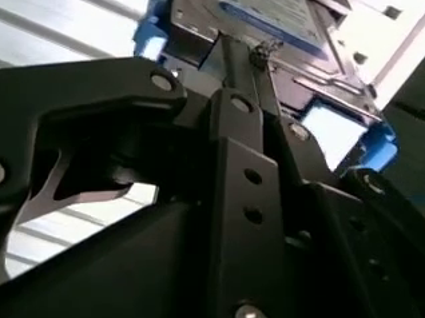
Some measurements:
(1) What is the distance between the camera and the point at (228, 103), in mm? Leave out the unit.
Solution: 118
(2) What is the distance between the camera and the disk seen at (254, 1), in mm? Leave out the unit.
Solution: 254
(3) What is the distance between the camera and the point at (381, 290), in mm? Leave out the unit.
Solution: 82
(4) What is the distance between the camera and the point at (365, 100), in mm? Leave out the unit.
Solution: 233
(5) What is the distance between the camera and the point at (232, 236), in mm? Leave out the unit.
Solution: 79
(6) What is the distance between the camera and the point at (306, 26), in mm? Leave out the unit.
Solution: 266
